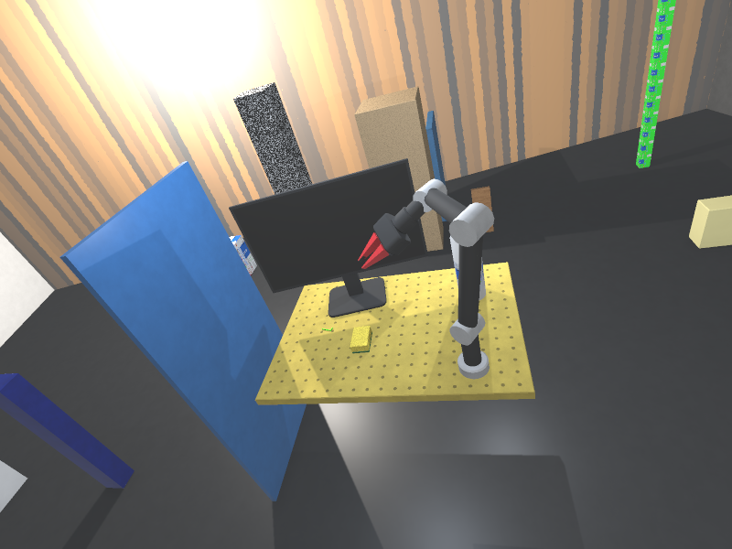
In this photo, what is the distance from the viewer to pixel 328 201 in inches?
49.33

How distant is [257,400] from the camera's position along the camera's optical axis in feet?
4.00

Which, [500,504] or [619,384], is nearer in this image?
[500,504]

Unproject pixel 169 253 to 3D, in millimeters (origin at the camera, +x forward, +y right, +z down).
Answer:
(1255, -623, -65)

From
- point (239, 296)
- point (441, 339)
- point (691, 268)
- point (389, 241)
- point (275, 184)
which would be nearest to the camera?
point (389, 241)

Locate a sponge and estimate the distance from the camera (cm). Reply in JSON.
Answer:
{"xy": [360, 339], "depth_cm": 125.8}

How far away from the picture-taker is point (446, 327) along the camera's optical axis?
125.0 centimetres

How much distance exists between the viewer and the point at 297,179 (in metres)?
2.62

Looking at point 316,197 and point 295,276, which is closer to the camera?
point 316,197

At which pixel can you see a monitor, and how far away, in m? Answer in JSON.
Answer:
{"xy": [330, 233], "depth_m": 1.321}

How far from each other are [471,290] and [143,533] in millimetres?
1819

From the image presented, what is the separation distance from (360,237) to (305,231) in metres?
0.19

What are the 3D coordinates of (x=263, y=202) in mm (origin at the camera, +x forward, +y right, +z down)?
(1247, -322, -227)

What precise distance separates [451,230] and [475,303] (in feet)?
0.71

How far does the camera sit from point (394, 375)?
1152 millimetres

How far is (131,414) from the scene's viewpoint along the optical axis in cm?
231.3

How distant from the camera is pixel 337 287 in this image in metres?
1.56

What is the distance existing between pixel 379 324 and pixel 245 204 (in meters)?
0.58

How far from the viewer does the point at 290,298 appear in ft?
9.25
